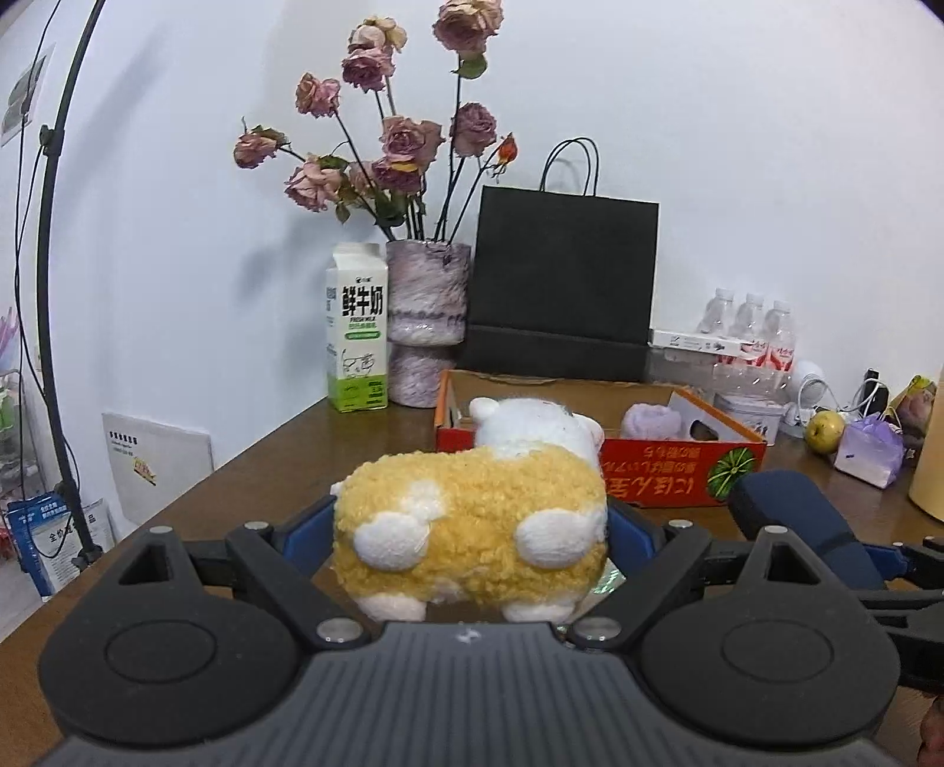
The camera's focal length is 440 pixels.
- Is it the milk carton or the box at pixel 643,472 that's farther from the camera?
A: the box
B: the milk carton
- B
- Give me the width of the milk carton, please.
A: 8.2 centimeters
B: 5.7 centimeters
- A
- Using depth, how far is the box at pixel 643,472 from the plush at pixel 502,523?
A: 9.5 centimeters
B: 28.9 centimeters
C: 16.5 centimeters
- B
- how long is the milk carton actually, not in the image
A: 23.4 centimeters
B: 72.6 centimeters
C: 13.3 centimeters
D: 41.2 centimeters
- A
